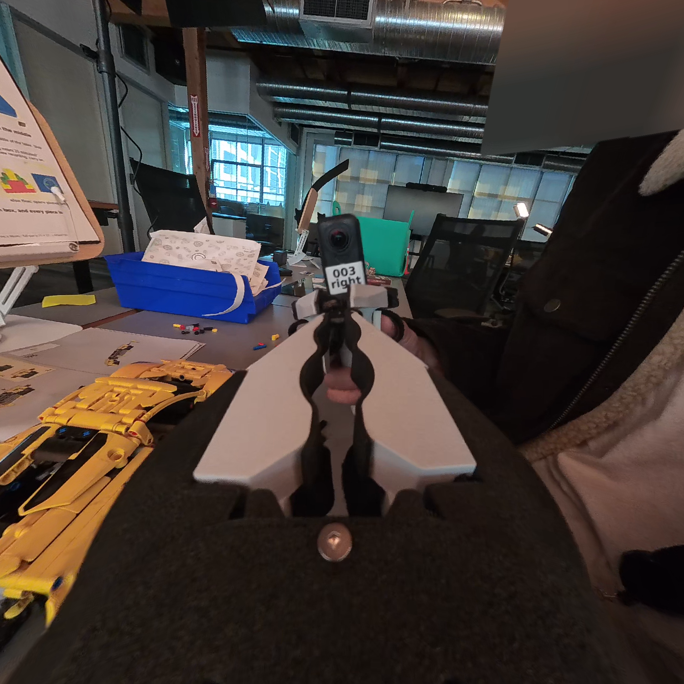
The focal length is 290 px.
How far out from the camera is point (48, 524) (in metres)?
0.150

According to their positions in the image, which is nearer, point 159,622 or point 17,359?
point 159,622

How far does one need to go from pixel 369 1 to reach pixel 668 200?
371.9 centimetres

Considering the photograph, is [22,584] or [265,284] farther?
[265,284]

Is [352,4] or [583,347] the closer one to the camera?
[583,347]

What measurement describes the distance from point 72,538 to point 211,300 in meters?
0.472

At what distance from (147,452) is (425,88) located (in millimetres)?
6164

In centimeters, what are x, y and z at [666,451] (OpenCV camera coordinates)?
(21.7, 7.4, 19.3)

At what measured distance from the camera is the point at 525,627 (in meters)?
0.041

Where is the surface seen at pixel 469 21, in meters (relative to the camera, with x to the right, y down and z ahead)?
(1.147, -2.886, 2.584)

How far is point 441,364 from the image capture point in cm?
31.6

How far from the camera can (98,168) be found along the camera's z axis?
3.756 metres

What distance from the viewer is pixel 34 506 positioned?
15.2cm

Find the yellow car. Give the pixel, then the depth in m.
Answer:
[85,436], 0.189 m

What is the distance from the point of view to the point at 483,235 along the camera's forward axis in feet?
3.942

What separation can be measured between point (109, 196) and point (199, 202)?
364.9 cm

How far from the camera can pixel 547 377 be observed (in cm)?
27.6

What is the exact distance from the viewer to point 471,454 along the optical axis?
2.70 inches
